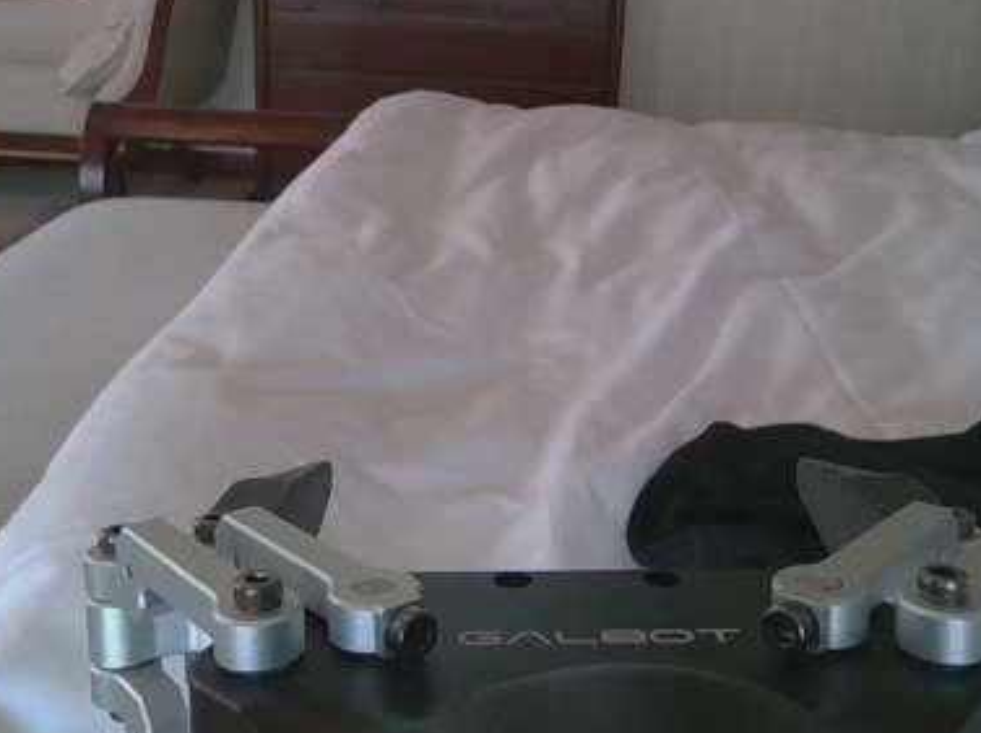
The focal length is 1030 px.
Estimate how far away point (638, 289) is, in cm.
85.5
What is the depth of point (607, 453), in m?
0.557
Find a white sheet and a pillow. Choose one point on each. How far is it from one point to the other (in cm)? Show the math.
White sheet: pixel (493, 310), depth ≈ 79.9 cm
Pillow: pixel (100, 53), depth ≈ 303.6 cm
Gap in the image plane ≈ 135.8 cm
Depth gap = 303.6 - 79.9 = 223.7 cm
Distance = √(gap in the image plane² + depth gap²) = √(135.8² + 223.7²) = 261.7 cm
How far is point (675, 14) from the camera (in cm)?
362.9
